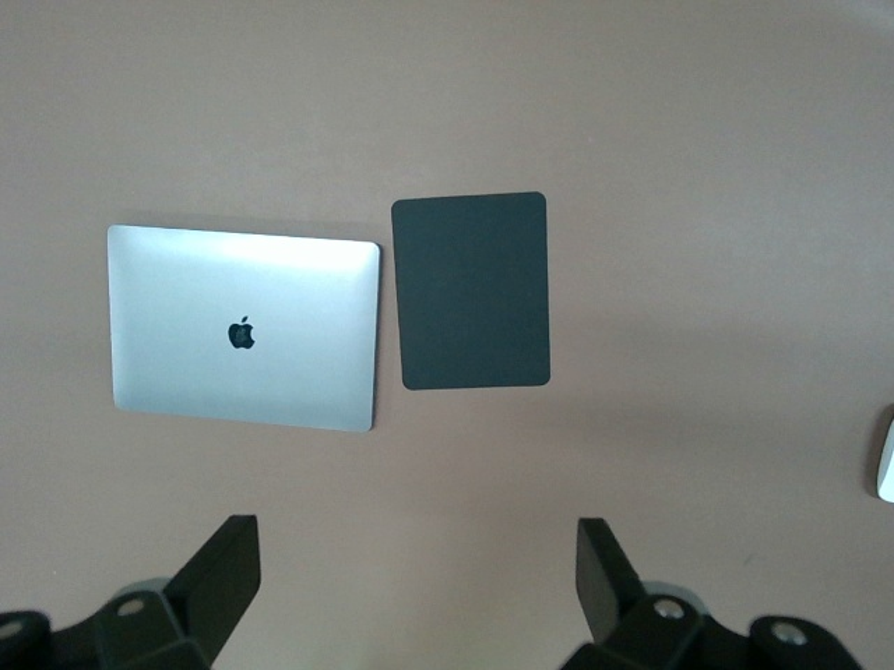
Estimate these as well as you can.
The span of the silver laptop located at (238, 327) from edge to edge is twenty-one centimetres.
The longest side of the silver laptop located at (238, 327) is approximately thirty centimetres.
